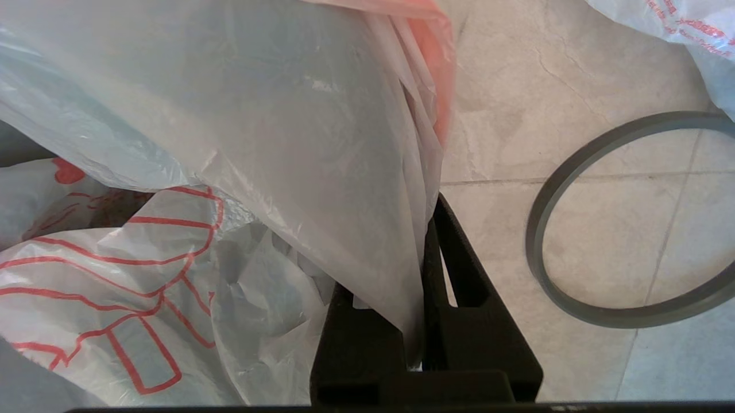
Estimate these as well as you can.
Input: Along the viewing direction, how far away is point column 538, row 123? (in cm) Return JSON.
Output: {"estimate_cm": 36.8}
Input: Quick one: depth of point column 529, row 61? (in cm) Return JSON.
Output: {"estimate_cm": 34.2}
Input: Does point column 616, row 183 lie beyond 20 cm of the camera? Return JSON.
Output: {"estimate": true}
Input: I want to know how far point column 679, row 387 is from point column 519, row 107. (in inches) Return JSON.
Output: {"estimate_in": 18.8}
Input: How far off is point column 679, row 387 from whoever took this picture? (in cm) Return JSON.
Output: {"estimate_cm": 51.1}
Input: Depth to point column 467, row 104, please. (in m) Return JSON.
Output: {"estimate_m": 0.364}
